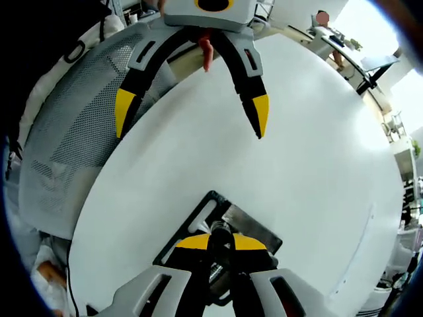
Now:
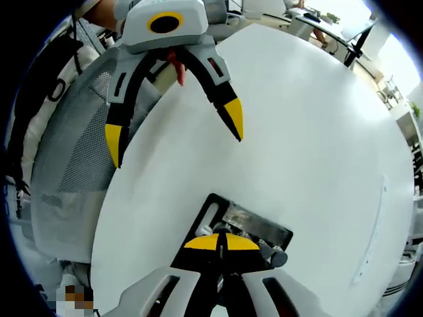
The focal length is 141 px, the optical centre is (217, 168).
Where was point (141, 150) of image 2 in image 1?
[146, 132]
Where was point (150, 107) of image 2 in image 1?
[162, 93]
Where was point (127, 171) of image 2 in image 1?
[127, 151]
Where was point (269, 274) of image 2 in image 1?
[276, 274]
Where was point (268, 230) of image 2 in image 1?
[264, 235]
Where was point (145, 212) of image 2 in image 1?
[138, 197]
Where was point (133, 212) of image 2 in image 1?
[126, 195]
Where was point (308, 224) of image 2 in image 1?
[297, 236]
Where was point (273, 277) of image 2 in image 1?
[281, 277]
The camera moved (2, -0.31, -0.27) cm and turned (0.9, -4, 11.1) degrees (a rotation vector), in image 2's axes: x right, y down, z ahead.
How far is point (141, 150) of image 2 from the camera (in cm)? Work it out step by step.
Same point in image 1: (146, 132)
Lens distortion: too large to triangulate
Estimated depth ≈ 21.8 cm
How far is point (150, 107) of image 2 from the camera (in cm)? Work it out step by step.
Same point in image 1: (162, 93)
Lens distortion: too large to triangulate
Estimated depth ≈ 24.5 cm
